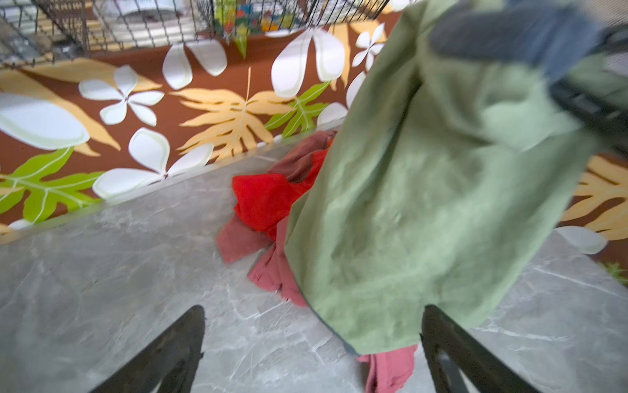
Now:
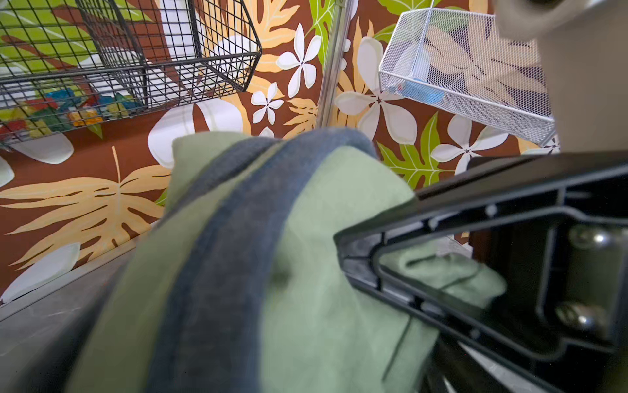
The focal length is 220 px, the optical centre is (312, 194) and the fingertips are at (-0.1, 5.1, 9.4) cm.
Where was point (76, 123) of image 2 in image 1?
[263, 28]
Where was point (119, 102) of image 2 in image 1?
[290, 14]
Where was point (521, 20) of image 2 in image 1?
out of view
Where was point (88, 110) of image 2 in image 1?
[270, 21]
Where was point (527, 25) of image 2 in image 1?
out of view
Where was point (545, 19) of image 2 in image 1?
out of view
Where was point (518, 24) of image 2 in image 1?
out of view
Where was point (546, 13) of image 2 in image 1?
out of view
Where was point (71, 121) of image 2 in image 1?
[260, 26]
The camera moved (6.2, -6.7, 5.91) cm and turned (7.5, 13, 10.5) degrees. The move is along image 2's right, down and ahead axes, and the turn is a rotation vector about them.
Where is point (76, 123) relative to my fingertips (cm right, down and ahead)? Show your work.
Same point in image 1: (263, 28)
Lens distortion: small
Without the rotation = (263, 28) rotated by (-7.5, -13, -10.5) degrees = (186, 73)
Parallax in x = 186 - 76 = 110 px
Pixels from centre = 186 - 312 = -126 px
Depth = (focal length * move right - pixels from centre * move ahead) / parallax = (220 * 6.2 - (-126) * 5.91) / 110 = (1364 - (-744.66)) / 110 = 2108.66 / 110 = 19.2 cm
Right of the camera: about -20.7 cm
Down from the camera: about -5.7 cm
From the fingertips = (right, down, depth) - fingertips = (-20.7, -5.7, 19.2) - (-0.1, 5.1, 9.4) = (-20.6, -10.8, 9.8) cm
Between the fingers? no
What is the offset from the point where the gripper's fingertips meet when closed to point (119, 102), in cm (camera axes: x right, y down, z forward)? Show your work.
Same point in image 1: (290, 14)
Lens distortion: small
Without the rotation = (290, 14) rotated by (-7.5, -13, -10.5) degrees = (212, 59)
Parallax in x = 212 - 119 = 93 px
Pixels from centre = 212 - 312 = -100 px
Depth = (focal length * move right - pixels from centre * move ahead) / parallax = (220 * 6.2 - (-100) * 5.91) / 93 = (1364 - (-591)) / 93 = 1955 / 93 = 21.0 cm
Right of the camera: about -18.5 cm
Down from the camera: about -8.2 cm
From the fingertips = (right, down, depth) - fingertips = (-18.5, -8.2, 21.0) - (-0.1, 5.1, 9.4) = (-18.4, -13.3, 11.6) cm
Between the fingers? no
